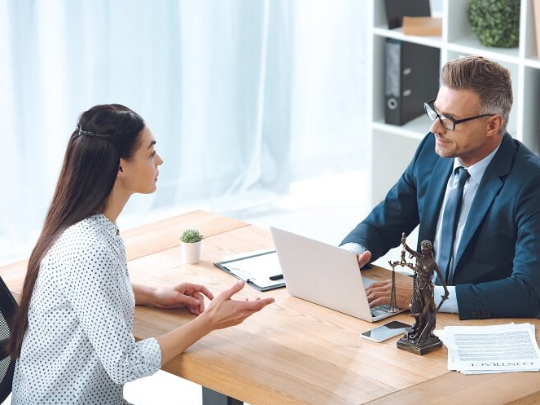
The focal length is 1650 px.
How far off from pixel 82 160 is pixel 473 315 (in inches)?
39.1

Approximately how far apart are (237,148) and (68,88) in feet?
4.47

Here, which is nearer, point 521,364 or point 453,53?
point 521,364

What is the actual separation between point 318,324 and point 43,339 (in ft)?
2.20

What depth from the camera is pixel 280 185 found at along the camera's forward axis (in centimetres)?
885

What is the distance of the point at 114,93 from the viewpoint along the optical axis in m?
7.79

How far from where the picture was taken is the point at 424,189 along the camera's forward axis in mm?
4685

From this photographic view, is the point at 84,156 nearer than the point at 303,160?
Yes

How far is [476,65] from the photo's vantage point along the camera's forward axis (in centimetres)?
431

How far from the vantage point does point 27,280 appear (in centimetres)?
368

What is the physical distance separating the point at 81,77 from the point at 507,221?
3.66 meters

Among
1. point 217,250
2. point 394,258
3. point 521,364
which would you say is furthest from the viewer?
point 394,258

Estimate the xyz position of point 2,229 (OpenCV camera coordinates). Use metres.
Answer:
(-1.19, 0.12, 7.38)

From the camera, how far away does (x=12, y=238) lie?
7.41 m

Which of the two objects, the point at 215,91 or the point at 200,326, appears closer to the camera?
the point at 200,326

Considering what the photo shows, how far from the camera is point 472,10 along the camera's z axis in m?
7.27

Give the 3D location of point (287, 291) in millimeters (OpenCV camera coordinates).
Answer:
(44, 227, 4230)

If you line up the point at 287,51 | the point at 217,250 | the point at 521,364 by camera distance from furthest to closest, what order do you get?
the point at 287,51 > the point at 217,250 > the point at 521,364

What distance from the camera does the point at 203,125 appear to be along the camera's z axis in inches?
328

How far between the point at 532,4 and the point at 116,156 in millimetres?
3480

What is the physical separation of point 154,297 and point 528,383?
3.57 feet

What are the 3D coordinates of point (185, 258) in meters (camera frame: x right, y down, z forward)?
(-0.23, 0.16, 4.56)

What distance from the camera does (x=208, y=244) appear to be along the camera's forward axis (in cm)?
477
